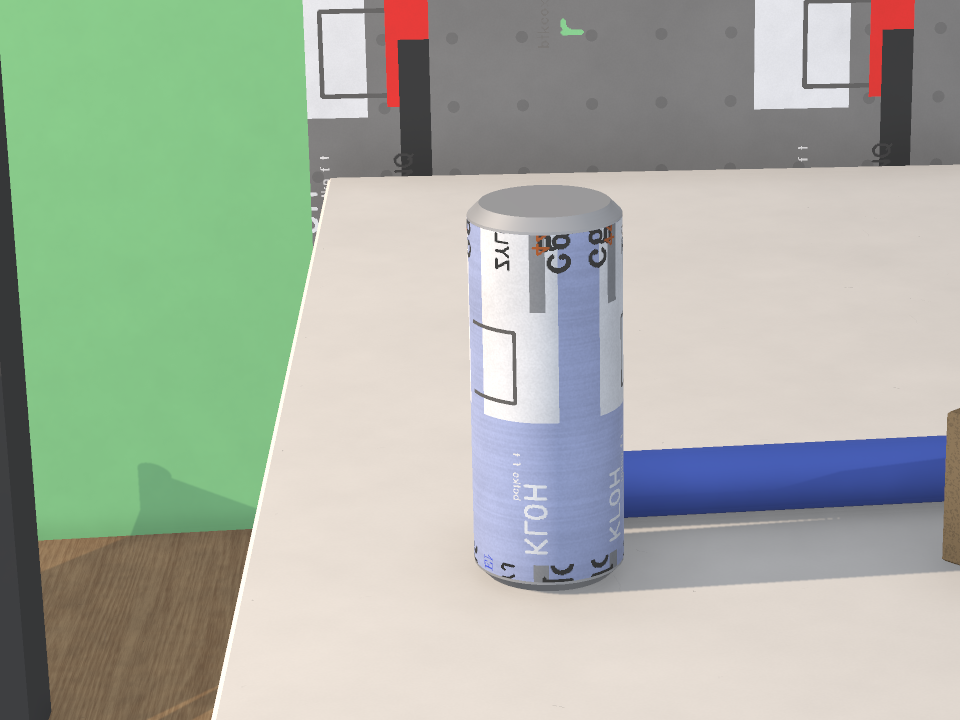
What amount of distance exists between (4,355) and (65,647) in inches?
21.75

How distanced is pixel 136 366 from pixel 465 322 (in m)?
2.277

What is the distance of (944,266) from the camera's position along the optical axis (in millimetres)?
1287

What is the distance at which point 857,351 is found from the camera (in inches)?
45.66

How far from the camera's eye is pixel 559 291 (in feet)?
2.856

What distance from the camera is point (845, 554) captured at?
93.4 cm

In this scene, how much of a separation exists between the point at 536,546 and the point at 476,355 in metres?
0.069

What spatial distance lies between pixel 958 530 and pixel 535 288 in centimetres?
17.8

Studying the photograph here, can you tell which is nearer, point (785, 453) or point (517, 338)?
point (517, 338)

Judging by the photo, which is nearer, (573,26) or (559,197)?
(559,197)

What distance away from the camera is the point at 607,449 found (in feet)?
2.943

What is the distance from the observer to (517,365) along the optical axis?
34.66 inches

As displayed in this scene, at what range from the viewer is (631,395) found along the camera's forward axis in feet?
3.636

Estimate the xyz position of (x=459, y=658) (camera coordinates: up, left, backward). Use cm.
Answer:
(-9.8, 0.7, -85.6)

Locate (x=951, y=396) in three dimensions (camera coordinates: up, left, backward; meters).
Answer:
(-0.015, -0.198, -1.098)

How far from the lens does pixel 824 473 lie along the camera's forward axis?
96.2 centimetres

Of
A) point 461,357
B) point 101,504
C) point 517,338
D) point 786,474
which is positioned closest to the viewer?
point 517,338
